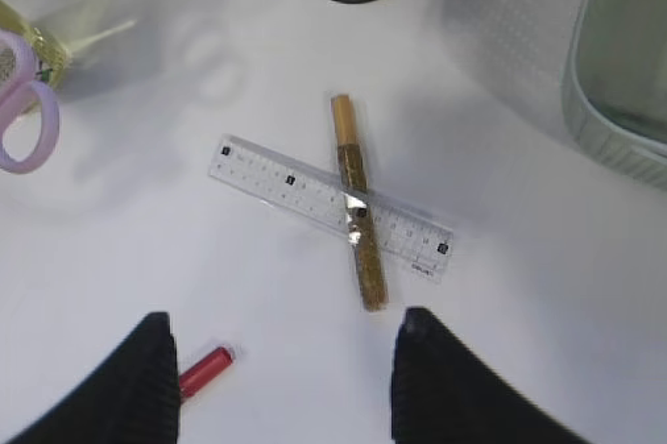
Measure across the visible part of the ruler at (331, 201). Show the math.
Real size ≈ 15.9 cm
Endpoints: (217, 148), (450, 257)
Size in pixels = √((450 - 217)² + (257 - 148)²) = 257 px
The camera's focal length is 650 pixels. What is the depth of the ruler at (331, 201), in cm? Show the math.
Depth = focal length · real size / size in pixels = 650 · 15.9 / 257 = 40.2 cm
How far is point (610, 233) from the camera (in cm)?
34.9
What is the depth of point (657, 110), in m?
0.354
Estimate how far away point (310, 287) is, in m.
0.383
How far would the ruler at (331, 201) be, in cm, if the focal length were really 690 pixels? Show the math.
Depth = focal length · real size / size in pixels = 690 · 15.9 / 257 = 42.7 cm
